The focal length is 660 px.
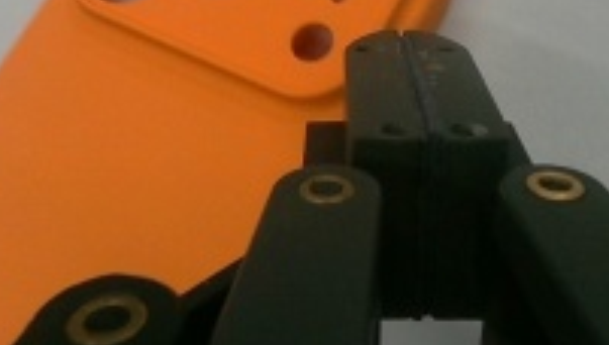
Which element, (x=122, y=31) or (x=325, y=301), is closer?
(x=325, y=301)

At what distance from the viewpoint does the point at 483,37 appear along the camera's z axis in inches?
4.79

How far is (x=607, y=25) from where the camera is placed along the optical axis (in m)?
0.116

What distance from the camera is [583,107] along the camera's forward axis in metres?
0.113

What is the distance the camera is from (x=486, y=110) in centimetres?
8.2

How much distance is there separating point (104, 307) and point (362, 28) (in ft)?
0.201

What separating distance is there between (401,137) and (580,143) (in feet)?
0.161

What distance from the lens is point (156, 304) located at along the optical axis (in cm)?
6.5

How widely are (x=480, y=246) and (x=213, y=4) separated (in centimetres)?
7.6

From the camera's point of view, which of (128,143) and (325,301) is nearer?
(325,301)

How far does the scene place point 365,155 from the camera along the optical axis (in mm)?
79

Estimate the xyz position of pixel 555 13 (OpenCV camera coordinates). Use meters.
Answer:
(0.048, -0.030, 0.119)

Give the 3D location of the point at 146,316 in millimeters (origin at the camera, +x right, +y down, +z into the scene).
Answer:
(-14, 13, 63)

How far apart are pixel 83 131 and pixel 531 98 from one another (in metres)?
0.084

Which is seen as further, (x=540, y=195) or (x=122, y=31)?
(x=122, y=31)

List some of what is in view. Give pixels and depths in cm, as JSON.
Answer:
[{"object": "case", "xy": [89, 149], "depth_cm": 12.4}]

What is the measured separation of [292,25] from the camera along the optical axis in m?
0.123

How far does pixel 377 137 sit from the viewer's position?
0.078 meters
